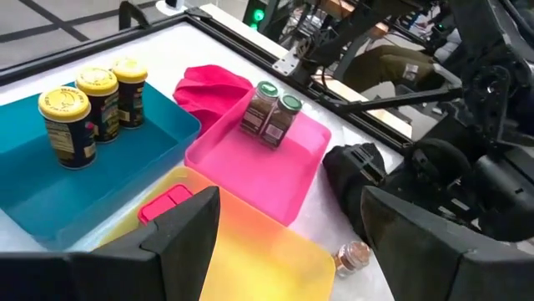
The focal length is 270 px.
Guess the length of the small green-lidded spice jar @ (x=288, y=105). No need to be exact.
4 in.

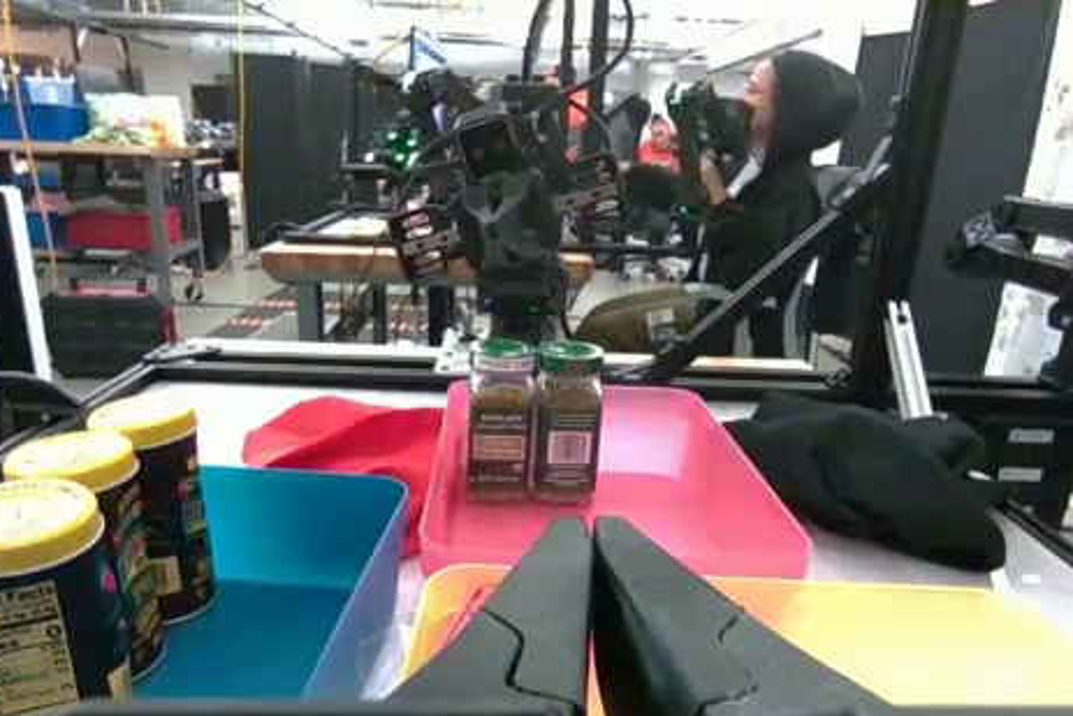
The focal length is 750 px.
Guess the length of the green-lidded jar @ (x=571, y=381). No need to be exact.
4 in.

